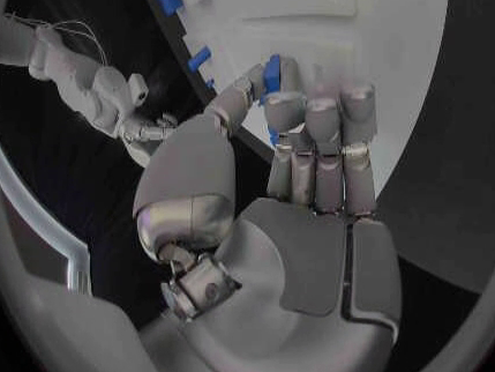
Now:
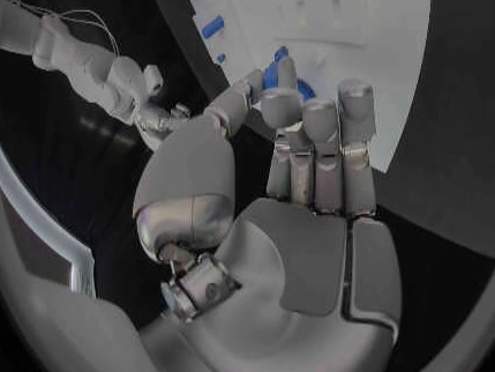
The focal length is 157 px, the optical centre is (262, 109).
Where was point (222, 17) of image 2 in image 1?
[209, 49]
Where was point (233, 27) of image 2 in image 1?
[220, 59]
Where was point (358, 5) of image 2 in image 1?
[343, 77]
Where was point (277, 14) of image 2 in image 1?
[261, 62]
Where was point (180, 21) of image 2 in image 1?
[173, 34]
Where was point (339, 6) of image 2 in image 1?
[323, 74]
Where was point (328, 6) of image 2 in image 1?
[311, 71]
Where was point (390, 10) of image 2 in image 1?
[379, 86]
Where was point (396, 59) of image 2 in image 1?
[380, 131]
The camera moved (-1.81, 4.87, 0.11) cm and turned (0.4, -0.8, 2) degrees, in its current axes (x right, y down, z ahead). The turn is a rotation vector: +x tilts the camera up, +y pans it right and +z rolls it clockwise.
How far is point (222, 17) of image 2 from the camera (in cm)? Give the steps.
In image 1: (209, 49)
Lens distortion: too large to triangulate
Depth ≈ 23.4 cm
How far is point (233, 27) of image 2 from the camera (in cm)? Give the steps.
In image 1: (220, 59)
Lens distortion: too large to triangulate
Depth ≈ 23.2 cm
